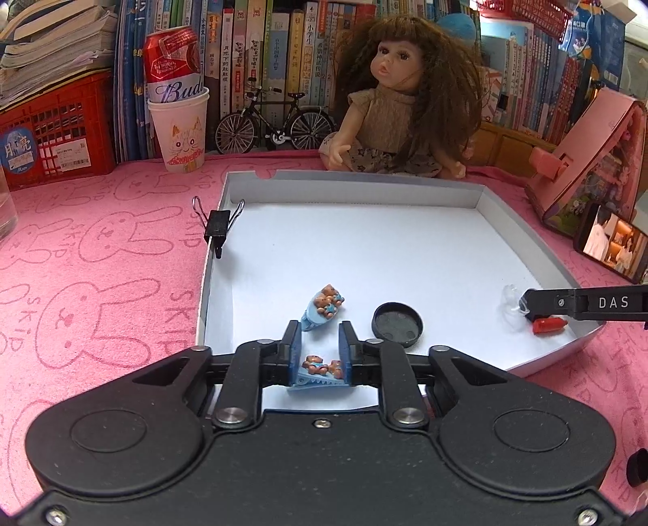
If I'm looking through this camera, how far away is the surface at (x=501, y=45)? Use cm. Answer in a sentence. The depth of the surface at (x=501, y=45) is 36.1cm.
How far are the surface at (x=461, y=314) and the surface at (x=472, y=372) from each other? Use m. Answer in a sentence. The Euclidean distance from the surface at (x=461, y=314) to the surface at (x=472, y=372) measures 0.138m.
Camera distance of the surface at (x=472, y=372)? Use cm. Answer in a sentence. The camera is separated from the surface at (x=472, y=372) by 8.1cm.
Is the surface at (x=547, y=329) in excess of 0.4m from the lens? No
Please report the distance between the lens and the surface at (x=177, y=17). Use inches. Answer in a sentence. The surface at (x=177, y=17) is at a depth of 10.5in.
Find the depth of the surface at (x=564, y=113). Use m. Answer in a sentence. Looking through the camera, the surface at (x=564, y=113) is about 0.458m away.
